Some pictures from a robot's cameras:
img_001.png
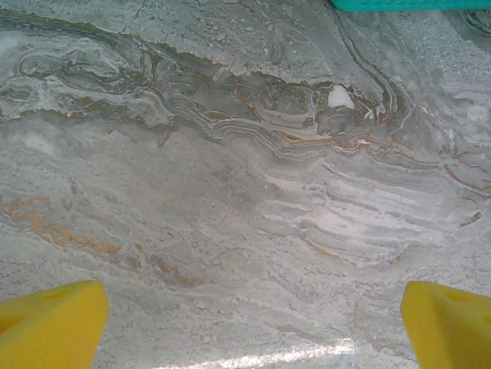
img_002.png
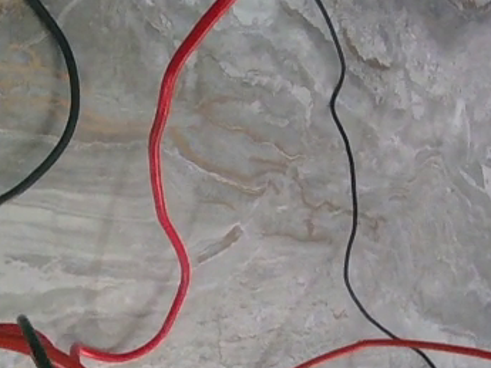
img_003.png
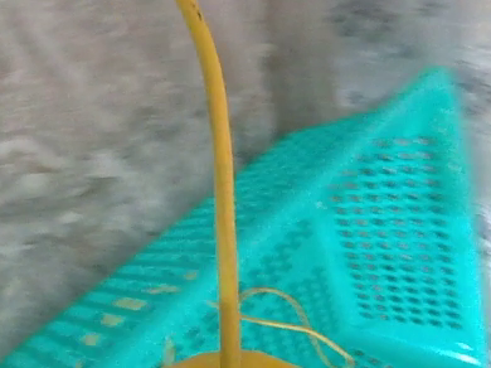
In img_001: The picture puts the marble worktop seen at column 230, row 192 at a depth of 19.7 cm.
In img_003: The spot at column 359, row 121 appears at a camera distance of 28.0 cm.
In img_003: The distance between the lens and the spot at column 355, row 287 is 40.8 cm.
